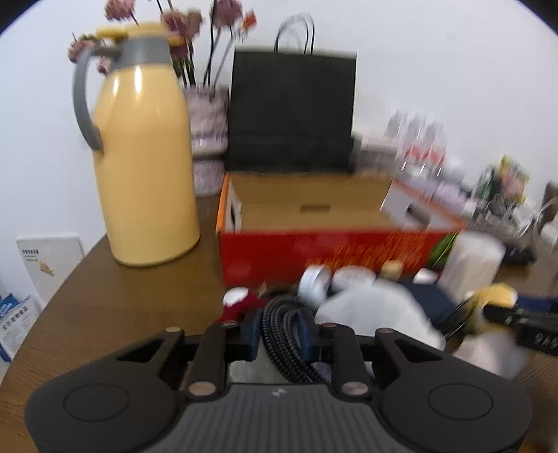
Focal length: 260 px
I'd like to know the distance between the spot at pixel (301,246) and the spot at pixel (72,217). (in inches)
31.3 in.
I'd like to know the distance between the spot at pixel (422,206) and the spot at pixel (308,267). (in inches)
9.9 in.
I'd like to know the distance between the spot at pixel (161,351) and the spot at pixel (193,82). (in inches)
20.5 in.
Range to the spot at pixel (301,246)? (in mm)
266 mm.
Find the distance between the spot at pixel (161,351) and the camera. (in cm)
7.5 cm.
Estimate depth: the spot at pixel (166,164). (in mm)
268 mm.
